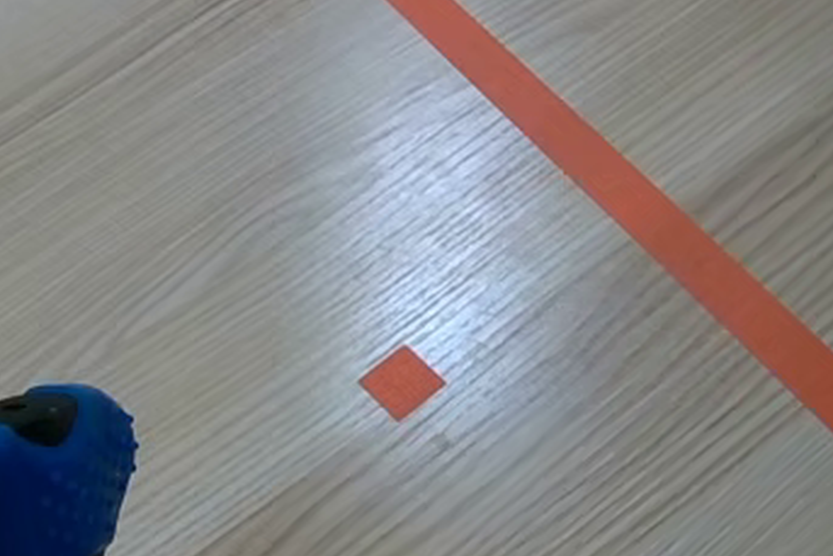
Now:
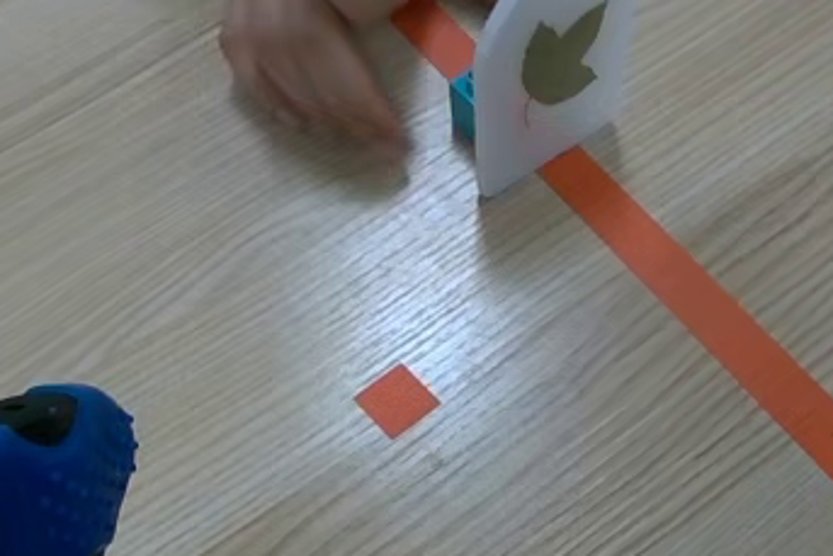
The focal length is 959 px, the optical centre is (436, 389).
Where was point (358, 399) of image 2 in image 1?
[362, 382]
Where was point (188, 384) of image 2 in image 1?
[191, 373]
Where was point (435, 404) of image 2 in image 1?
[440, 384]
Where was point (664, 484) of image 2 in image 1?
[675, 457]
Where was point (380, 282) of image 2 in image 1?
[381, 263]
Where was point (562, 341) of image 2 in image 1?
[567, 315]
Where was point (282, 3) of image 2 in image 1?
moved
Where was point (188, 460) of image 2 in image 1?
[194, 449]
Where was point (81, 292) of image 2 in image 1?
[82, 285]
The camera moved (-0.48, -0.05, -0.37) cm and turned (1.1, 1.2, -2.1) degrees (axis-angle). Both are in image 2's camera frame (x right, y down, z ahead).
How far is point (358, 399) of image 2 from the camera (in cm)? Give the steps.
Same point in image 1: (362, 382)
Lens distortion: small
Corrected for the turn = (362, 382) rotated by (-1.1, -1.2, 2.1) degrees = (342, 397)
Disparity in x = 342 − 358 = -16 px
Pixels from centre = 342 − 436 = -94 px
Depth = (focal length × move right − pixels from centre × move ahead) ÷ disparity = (959 × (-0.48) − (-94) × (-0.37)) ÷ (-16) = (-460.32 − 34.78) ÷ (-16) = -495.1 ÷ (-16) = 30.9 cm
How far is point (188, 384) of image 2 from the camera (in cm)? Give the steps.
Same point in image 1: (191, 373)
Lens distortion: small
Corrected for the turn = (191, 373) rotated by (-1.1, -1.2, 2.1) degrees = (170, 382)
Disparity in x = 170 − 188 = -18 px
Pixels from centre = 170 − 436 = -266 px
Depth = (focal length × move right − pixels from centre × move ahead) ÷ disparity = (959 × (-0.48) − (-266) × (-0.37)) ÷ (-18) = (-460.32 − 98.42) ÷ (-18) = -558.74 ÷ (-18) = 31.0 cm
